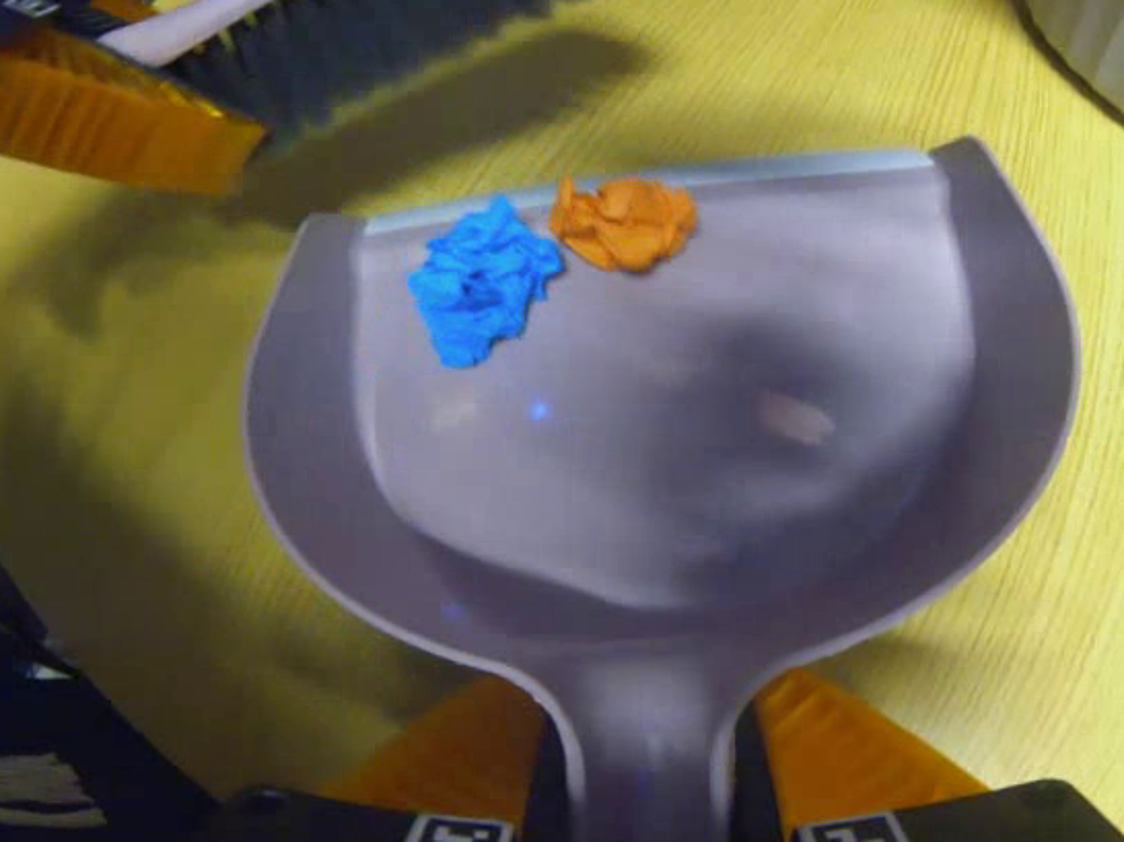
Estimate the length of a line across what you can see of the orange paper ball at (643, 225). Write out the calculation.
Physical span ≈ 3.9 cm
Edge pixels: (548, 225), (696, 225)
Span in pixels = 696 - 548 = 148 px
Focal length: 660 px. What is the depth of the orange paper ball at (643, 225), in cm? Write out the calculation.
Distance from the camera = focal length · physical span / span in pixels = 660 · 3.9 / 148 = 17.4 cm
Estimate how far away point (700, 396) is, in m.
0.157
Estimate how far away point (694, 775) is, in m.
0.091
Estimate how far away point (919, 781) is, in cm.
7.6
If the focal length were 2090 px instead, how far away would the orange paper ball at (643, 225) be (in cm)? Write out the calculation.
Distance from the camera = focal length · physical span / span in pixels = 2090 · 3.9 / 148 = 55.1 cm
